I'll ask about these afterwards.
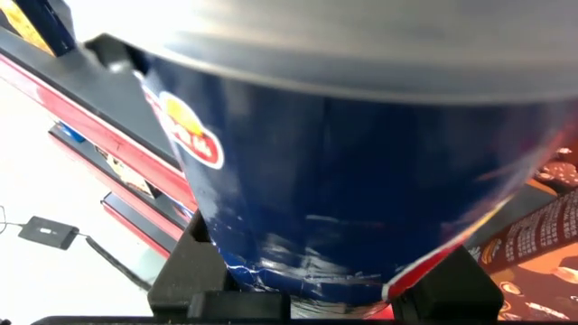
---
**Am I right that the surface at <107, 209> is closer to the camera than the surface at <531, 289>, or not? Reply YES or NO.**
NO

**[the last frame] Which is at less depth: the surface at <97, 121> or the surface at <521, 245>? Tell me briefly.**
The surface at <521, 245>, by the look of it.

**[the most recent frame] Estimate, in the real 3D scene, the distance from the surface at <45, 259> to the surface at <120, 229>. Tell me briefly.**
Roughly 30.1 centimetres in a straight line.

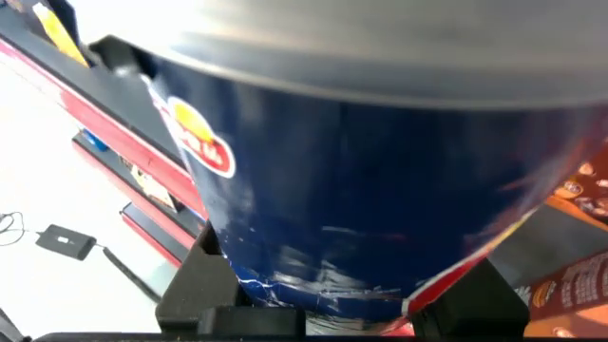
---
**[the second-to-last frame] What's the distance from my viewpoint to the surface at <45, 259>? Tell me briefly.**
116.6 centimetres, roughly.

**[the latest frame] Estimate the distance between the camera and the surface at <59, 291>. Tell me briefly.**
114.3 centimetres or so.

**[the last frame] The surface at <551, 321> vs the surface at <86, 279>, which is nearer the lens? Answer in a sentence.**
It's the surface at <551, 321>.

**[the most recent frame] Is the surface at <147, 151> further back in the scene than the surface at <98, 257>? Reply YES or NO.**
NO

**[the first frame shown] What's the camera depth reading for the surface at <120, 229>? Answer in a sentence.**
I'd say 120.4 centimetres.

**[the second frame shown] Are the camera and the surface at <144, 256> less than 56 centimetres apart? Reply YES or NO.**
NO

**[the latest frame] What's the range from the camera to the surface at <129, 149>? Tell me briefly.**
37.8 centimetres, roughly.

